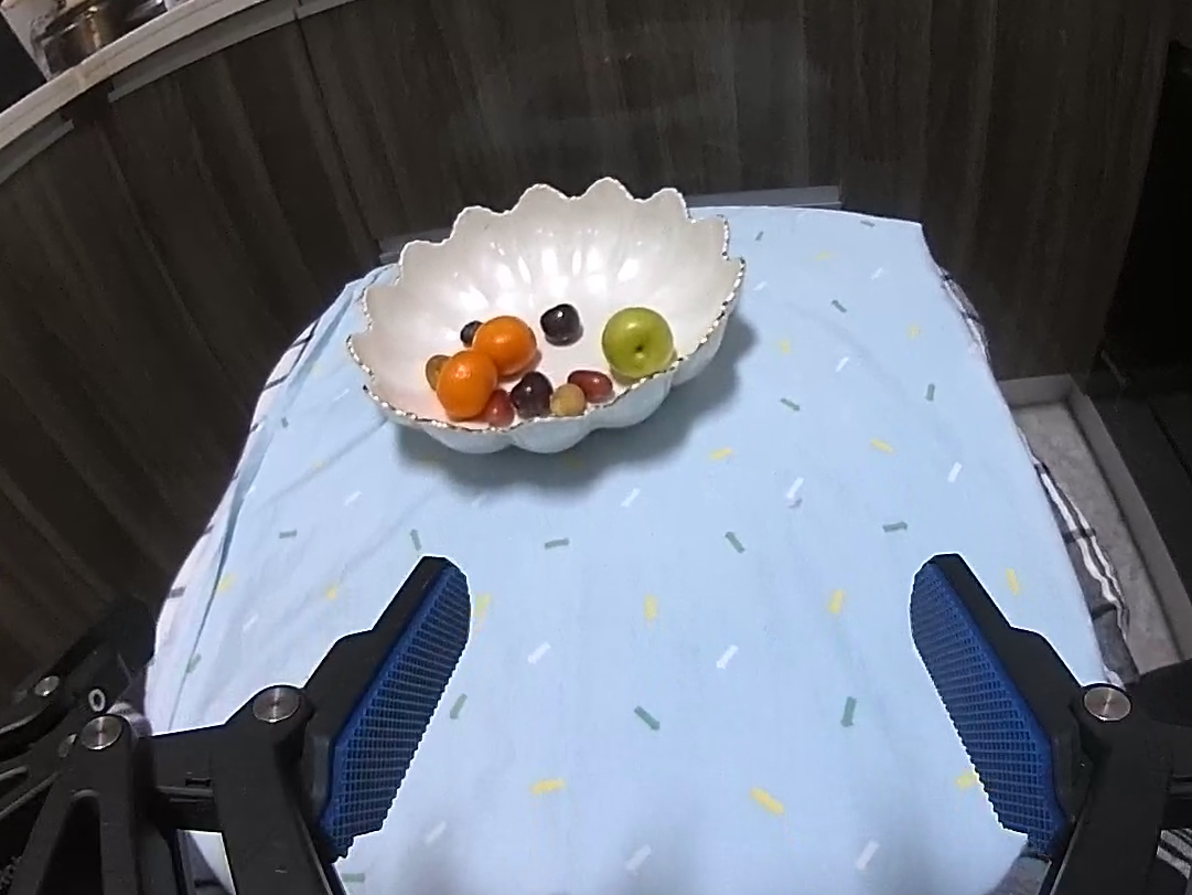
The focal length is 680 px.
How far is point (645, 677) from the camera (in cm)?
31.1
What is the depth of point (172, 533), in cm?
77.8
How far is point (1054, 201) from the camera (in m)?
0.763
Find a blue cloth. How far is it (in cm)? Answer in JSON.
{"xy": [688, 777], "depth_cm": 26.9}
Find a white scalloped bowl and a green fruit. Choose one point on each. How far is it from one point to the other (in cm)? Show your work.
White scalloped bowl: at (602, 249), depth ≈ 55.8 cm
Green fruit: at (639, 339), depth ≈ 44.2 cm
Gap across the image ≈ 9.1 cm
Depth gap = 55.8 − 44.2 = 11.6 cm
Total distance = √(gap across the image² + depth gap²) = √(9.1² + 11.6²) = 14.7 cm
